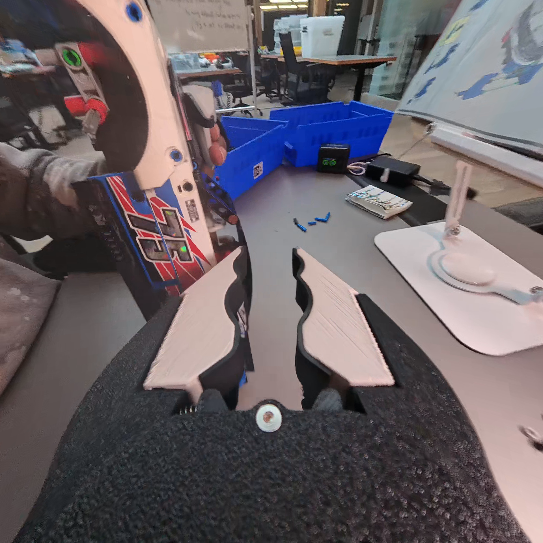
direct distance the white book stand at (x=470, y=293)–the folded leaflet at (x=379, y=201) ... 0.239 m
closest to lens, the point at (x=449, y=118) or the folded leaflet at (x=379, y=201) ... the point at (x=449, y=118)
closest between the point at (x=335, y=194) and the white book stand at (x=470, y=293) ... the white book stand at (x=470, y=293)
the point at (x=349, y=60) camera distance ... 2.545 m
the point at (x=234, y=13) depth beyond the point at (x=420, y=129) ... 1.486 m
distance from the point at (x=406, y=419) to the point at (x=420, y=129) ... 0.371 m
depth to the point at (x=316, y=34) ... 3.369 m
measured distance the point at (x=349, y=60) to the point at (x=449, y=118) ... 3.239 m
